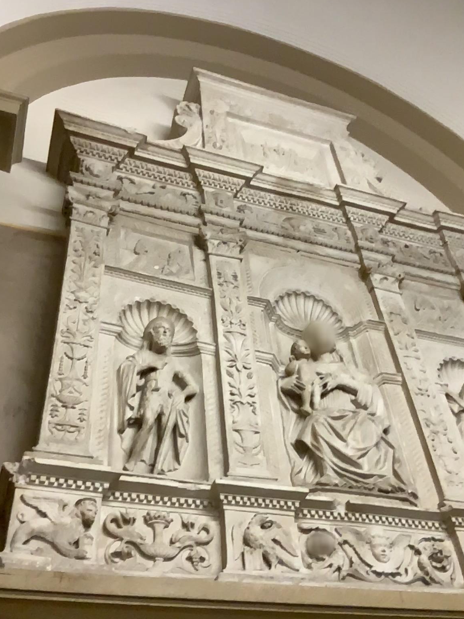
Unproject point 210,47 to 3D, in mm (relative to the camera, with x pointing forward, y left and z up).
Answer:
(4234, 140, 1683)

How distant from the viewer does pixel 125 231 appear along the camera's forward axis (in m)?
2.70

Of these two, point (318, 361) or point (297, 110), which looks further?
point (297, 110)

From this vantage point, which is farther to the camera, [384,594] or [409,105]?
[409,105]

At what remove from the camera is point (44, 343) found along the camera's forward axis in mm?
2329

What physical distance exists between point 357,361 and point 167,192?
114 cm

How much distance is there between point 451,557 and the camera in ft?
6.50

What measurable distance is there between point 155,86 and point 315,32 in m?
1.16

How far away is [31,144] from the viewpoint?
9.65ft

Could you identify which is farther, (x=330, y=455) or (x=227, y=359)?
(x=227, y=359)

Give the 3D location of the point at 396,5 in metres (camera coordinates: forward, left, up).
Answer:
(4.26, -1.07, 1.97)

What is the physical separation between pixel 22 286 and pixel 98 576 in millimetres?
1326

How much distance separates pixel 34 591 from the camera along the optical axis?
4.68ft

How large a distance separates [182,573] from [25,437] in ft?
2.32

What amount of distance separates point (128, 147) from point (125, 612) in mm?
2088

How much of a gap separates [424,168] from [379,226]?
1306mm

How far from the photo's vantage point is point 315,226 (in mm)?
3175

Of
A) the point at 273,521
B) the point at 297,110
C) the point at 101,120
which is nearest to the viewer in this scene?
the point at 273,521

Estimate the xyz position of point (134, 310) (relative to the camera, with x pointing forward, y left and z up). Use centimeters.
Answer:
(241, 36, 0)

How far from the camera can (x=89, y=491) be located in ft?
5.69

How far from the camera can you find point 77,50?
3656 millimetres

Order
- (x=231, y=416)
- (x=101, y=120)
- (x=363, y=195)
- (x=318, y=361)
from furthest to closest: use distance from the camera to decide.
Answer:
(x=363, y=195) > (x=101, y=120) > (x=318, y=361) > (x=231, y=416)

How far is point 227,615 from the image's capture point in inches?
61.2
